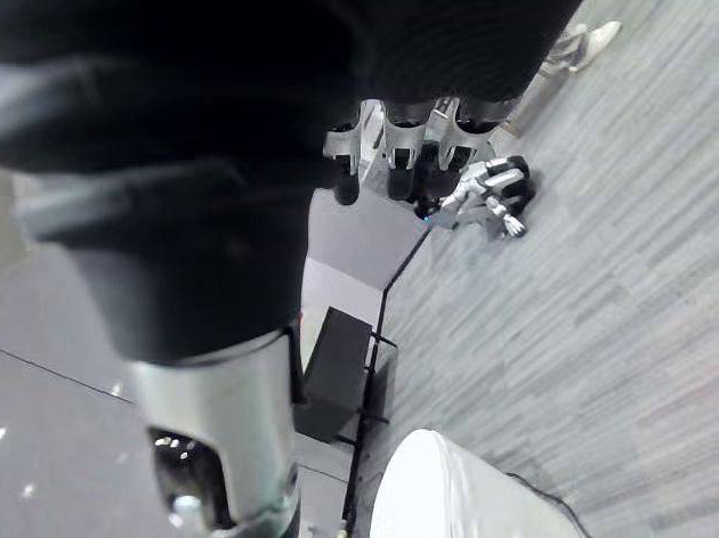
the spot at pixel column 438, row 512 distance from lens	65.1 centimetres
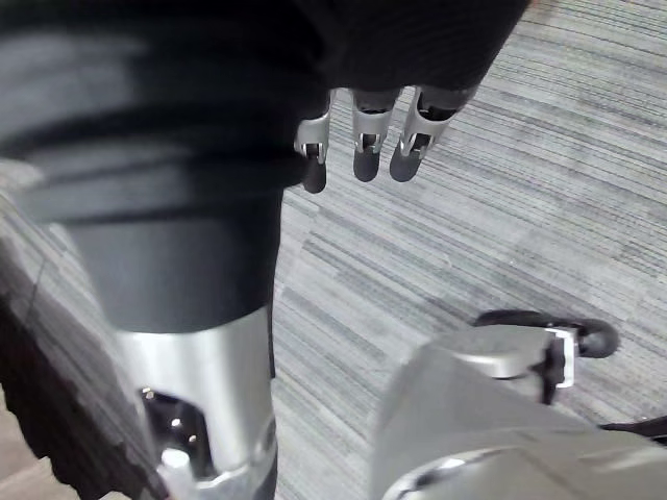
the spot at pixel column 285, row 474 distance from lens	69.8 centimetres
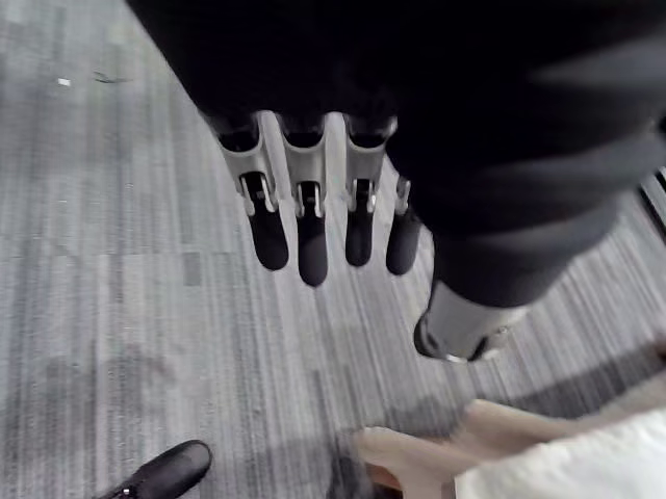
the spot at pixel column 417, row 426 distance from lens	67.3 centimetres
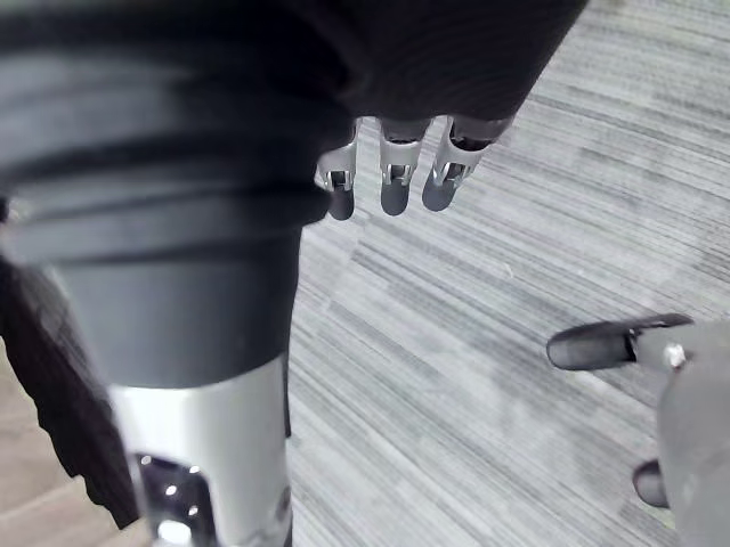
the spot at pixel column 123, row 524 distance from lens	71.8 centimetres
